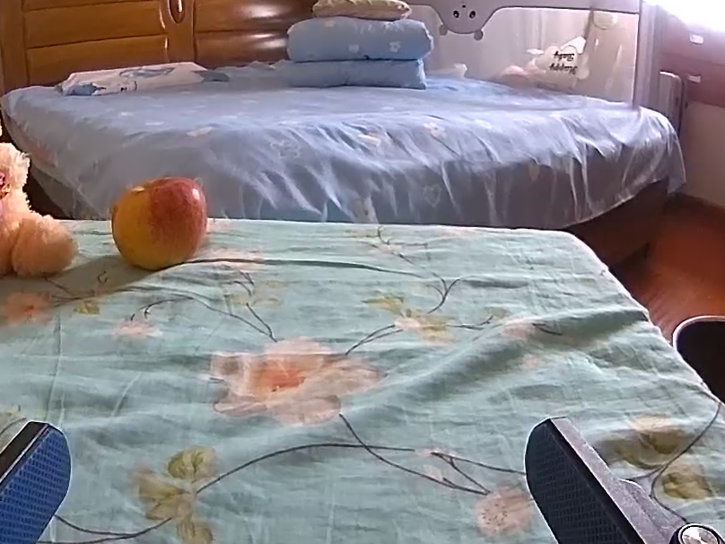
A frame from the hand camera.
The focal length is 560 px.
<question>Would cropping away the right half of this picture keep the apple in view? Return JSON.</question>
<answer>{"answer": "yes"}</answer>
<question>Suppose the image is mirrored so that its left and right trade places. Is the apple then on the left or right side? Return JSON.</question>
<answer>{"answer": "right"}</answer>
